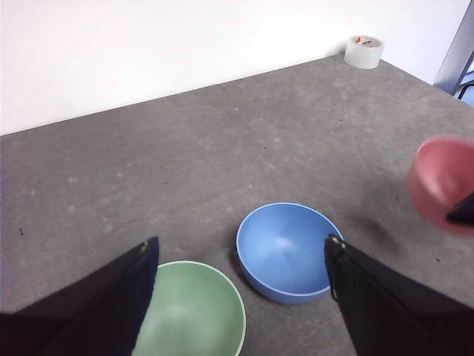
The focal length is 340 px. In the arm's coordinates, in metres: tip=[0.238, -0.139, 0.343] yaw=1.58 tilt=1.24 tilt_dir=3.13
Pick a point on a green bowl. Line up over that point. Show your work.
Green bowl: at (195, 318)
Where the gripper would land: below the picture
Error right in the picture ≈ -0.046 m
Error up in the picture ≈ 0.133 m
Picture right, in the arm's axes = (cos(yaw), sin(yaw)) = (cos(1.58), sin(1.58)) = (-0.009, 1.000)
Picture up, in the arm's axes = (-sin(yaw), cos(yaw)) = (-1.000, -0.009)
Move = error right × picture right + error up × picture up = -0.046 × (-0.009, 1.000) + 0.133 × (-1.000, -0.009) = (-0.133, -0.047) m
New position = tip + move = (0.238, -0.139) + (-0.133, -0.047) = (0.105, -0.186) m
Distance to move = √((-0.133)² + (-0.047)²) = 0.141 m
Lined up already (within 0.02 m)? 0.141 ≥ 0.02, so no
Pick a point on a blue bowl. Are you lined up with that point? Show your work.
Blue bowl: at (282, 236)
Where the gripper would land: below the picture
Error right in the picture ≈ 0.077 m
Error up in the picture ≈ 0.263 m
Picture right, in the arm's axes = (cos(yaw), sin(yaw)) = (cos(1.58), sin(1.58)) = (-0.009, 1.000)
Picture up, in the arm's axes = (-sin(yaw), cos(yaw)) = (-1.000, -0.009)
Move = error right × picture right + error up × picture up = 0.077 × (-0.009, 1.000) + 0.263 × (-1.000, -0.009) = (-0.264, 0.075) m
New position = tip + move = (0.238, -0.139) + (-0.264, 0.075) = (-0.026, -0.064) m
Distance to move = √((-0.264)² + 0.075²) = 0.274 m
Lined up (within 0.02 m)? 0.274 ≥ 0.02, so no
